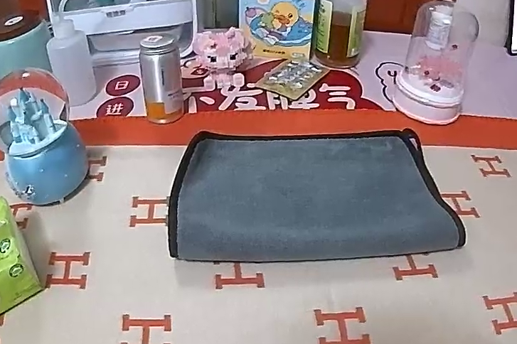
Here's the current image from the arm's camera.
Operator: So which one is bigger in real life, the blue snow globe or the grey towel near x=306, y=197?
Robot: The grey towel
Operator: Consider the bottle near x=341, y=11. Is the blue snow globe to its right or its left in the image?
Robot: Left
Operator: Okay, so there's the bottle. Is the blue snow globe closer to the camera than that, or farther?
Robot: Closer
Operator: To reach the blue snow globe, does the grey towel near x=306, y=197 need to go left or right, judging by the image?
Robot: Left
